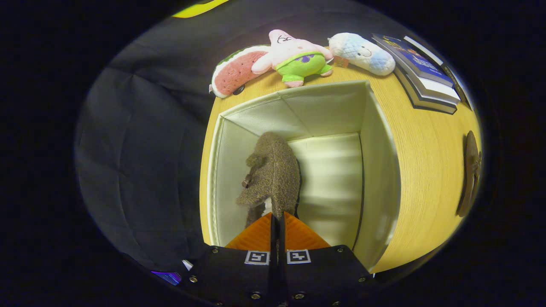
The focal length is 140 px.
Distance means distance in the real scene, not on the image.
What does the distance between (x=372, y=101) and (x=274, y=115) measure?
0.123 meters

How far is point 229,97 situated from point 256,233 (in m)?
0.530

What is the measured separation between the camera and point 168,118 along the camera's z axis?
1.880 ft

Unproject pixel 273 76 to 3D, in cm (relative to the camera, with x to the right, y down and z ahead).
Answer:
(-1.5, -30.9, 38.2)

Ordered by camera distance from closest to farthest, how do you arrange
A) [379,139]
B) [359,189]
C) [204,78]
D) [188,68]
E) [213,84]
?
[379,139] < [359,189] < [213,84] < [188,68] < [204,78]

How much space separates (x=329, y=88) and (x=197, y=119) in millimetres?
873

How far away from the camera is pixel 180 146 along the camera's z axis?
0.641 m

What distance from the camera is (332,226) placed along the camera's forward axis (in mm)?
223

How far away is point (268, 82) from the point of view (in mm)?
385

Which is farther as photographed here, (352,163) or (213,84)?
(213,84)

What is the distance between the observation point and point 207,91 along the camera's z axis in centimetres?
65.9

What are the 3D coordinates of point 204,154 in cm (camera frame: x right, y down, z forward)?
(-26.1, -1.9, 45.1)

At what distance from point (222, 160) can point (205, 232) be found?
15.89 inches

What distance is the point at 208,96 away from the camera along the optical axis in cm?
70.3

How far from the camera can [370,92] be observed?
0.302 feet

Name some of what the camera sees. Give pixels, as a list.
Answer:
- fuzzy brown shoe [273,175]
- open cream storage box [379,170]

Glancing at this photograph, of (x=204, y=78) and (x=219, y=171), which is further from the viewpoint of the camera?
(x=204, y=78)

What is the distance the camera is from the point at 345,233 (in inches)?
8.13
